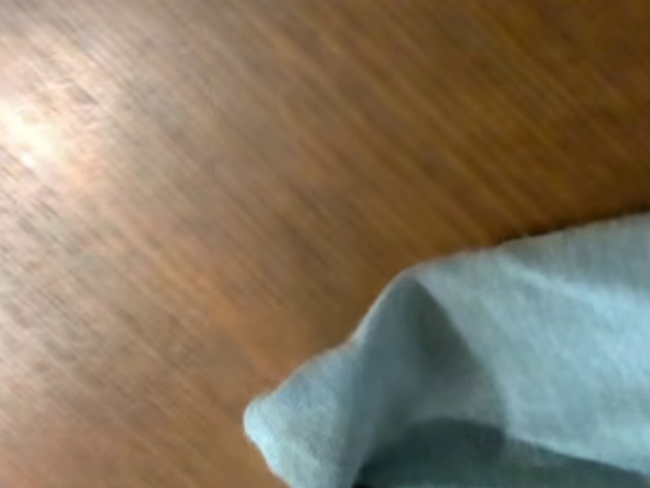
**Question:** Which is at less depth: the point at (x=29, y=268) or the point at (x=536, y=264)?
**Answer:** I'd say the point at (x=536, y=264).

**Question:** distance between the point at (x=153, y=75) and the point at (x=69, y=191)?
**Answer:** Around 2.6 cm, point to point.

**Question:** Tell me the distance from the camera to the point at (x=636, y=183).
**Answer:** 7.4 cm from the camera.

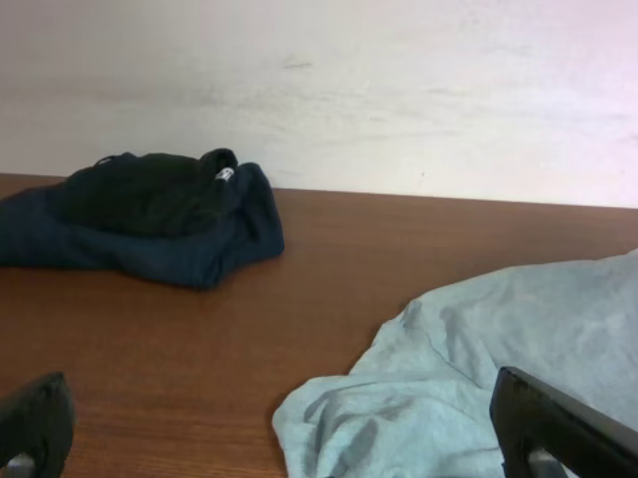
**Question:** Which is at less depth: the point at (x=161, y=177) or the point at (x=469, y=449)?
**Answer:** I'd say the point at (x=469, y=449).

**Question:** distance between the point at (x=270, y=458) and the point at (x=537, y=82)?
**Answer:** Around 53.5 cm, point to point.

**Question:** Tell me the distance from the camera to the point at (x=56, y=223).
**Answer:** 39.3 cm from the camera.

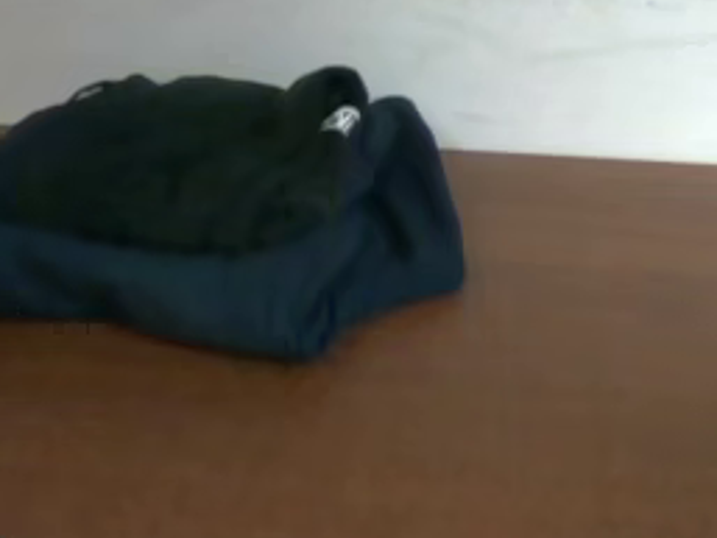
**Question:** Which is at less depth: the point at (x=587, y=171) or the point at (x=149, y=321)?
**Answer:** I'd say the point at (x=149, y=321).

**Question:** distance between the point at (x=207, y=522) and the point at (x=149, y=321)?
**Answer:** Around 11.7 cm, point to point.

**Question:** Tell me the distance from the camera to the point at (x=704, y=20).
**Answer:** 54.9 cm from the camera.

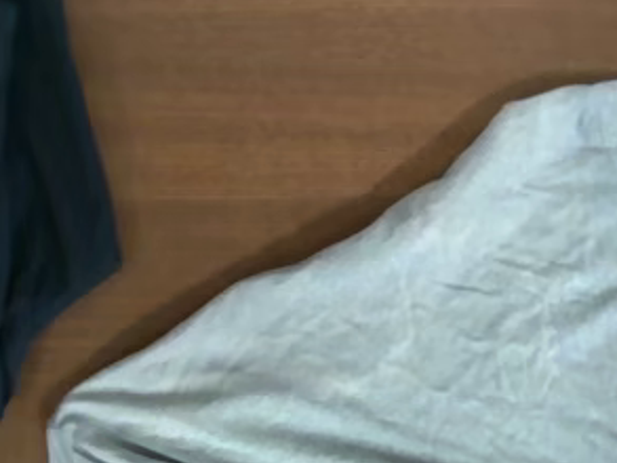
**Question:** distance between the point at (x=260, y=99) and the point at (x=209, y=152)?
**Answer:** Around 4.5 cm, point to point.

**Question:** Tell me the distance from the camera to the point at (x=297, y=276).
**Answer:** 39.1 cm from the camera.

